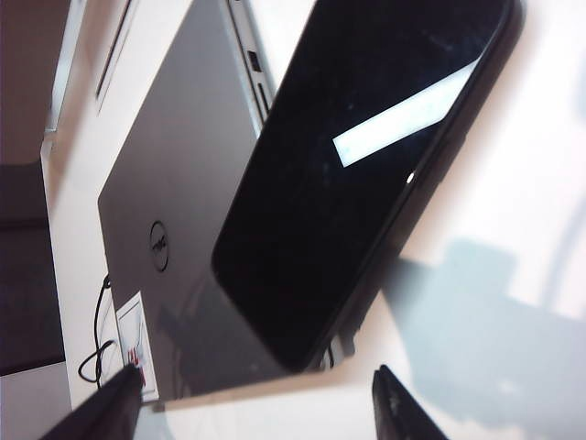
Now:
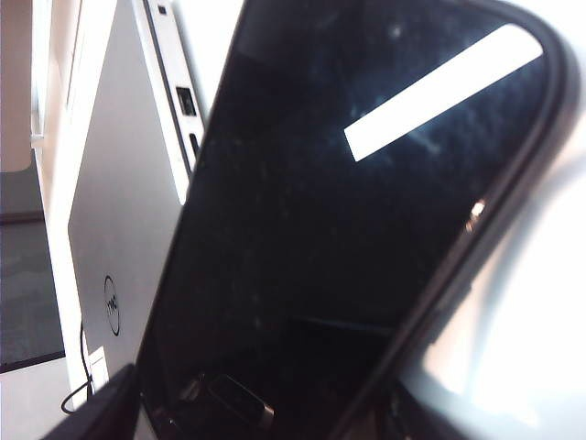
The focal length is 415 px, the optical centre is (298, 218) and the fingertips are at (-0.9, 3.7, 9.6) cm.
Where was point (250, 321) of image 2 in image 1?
[320, 183]
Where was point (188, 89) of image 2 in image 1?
[254, 53]
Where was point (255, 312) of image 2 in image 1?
[325, 176]
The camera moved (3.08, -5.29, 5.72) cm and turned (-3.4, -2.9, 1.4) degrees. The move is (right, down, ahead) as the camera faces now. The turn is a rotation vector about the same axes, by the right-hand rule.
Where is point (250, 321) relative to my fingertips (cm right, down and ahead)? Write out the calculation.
In image 1: (320, 183)
Lens distortion: small
Without the rotation = (320, 183) rotated by (3.4, 2.9, -1.4) degrees = (340, 157)
Parallax in y = 157 − 321 = -164 px
Pixels from centre = 157 − 218 = -61 px
Depth = (focal length × move down − pixels from centre × move ahead) ÷ parallax = (415 × (-5.29) − (-61) × 5.72) ÷ (-164) = (-2195.35 − (-348.92)) ÷ (-164) = -1846.43 ÷ (-164) = 11.3 cm
Right of the camera = (x − centre x) × depth ÷ focal length = (250 − 298) × 11.3 ÷ 415 = -1.3 cm
Down from the camera = (y − centre y) × depth ÷ focal length = (321 − 218) × 11.3 ÷ 415 = 2.8 cm
Offset = (right, down, depth) − fingertips = (-1.3, 2.8, 11.3) − (-0.9, 3.7, 9.6) = (-0.4, -0.9, 1.7) cm
Between the fingers? no
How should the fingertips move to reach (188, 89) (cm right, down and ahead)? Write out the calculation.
In image 1: (254, 53)
Lens distortion: small
Without the rotation = (254, 53) rotated by (3.4, 2.9, -1.4) degrees = (270, 25)
Parallax in x = 270 − 188 = 82 px
Pixels from centre = 270 − 298 = -28 px
Depth = (focal length × move right − pixels from centre × move ahead) ÷ parallax = (415 × 3.08 − (-28) × 5.72) ÷ 82 = (1278.2 − (-160.16)) ÷ 82 = 1438.36 ÷ 82 = 17.5 cm
Right of the camera = (x − centre x) × depth ÷ focal length = (188 − 298) × 17.5 ÷ 415 = -4.6 cm
Down from the camera = (y − centre y) × depth ÷ focal length = (89 − 218) × 17.5 ÷ 415 = -5.4 cm
Offset = (right, down, depth) − fingertips = (-4.6, -5.4, 17.5) − (-0.9, 3.7, 9.6) = (-3.7, -9.1, 7.9) cm
Between the fingers? no
